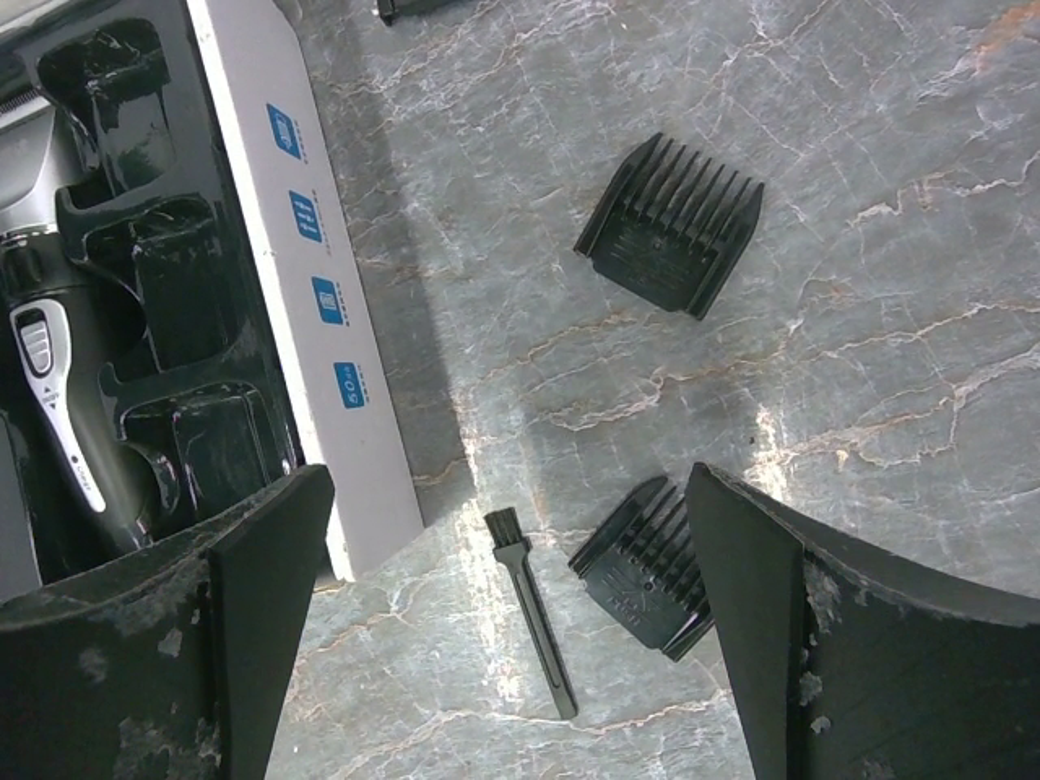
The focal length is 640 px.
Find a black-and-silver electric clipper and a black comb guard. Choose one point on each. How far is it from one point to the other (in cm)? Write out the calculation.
Black-and-silver electric clipper: pixel (62, 340), depth ≈ 21.7 cm
Black comb guard: pixel (670, 228), depth ≈ 20.7 cm
Gap in the image plane ≈ 21.0 cm
Depth gap = 21.7 − 20.7 = 1.0 cm
Distance = √(gap in the image plane² + depth gap²) = √(21.0² + 1.0²) = 21.0 cm
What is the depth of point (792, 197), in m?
0.207
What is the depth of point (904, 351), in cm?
20.2
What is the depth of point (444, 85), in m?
0.232
